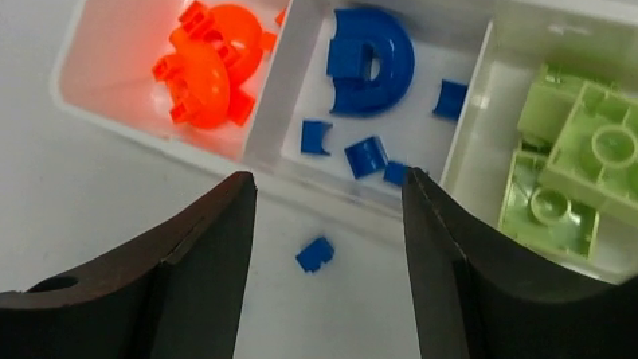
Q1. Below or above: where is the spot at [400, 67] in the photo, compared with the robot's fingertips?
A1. Above.

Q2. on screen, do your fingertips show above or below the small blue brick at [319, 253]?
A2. Above.

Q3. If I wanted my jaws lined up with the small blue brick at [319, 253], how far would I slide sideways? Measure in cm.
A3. Left: 0.8 centimeters.

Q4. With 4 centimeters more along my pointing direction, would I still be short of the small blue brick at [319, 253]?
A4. No.

